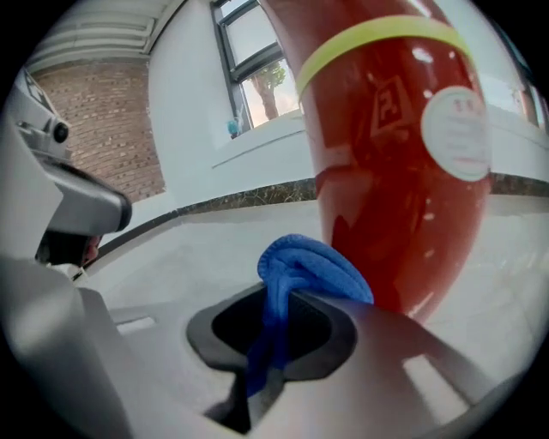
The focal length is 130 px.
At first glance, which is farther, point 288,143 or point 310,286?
point 288,143

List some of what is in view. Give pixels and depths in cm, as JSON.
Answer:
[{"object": "bunched blue cloth", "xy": [304, 267], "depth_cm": 9.3}]

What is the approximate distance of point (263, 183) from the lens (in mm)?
622

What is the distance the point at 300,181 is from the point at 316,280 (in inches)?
19.47

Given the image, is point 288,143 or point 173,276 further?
point 288,143

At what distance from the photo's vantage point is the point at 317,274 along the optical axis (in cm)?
8.8

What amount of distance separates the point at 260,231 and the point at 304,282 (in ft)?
0.94

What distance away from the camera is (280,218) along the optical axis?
436 millimetres

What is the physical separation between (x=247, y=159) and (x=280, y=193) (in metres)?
0.24

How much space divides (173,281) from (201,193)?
0.84 meters

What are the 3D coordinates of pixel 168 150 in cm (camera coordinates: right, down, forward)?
(-109.7, -71.1, 100.4)

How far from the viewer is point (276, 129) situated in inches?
19.10

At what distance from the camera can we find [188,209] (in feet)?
3.67

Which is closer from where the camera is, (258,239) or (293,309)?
(293,309)

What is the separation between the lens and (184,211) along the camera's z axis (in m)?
1.18

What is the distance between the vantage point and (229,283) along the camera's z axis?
0.21m

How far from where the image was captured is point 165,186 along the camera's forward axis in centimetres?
125.4

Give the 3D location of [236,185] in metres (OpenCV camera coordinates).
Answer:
(-0.227, -0.197, 0.711)
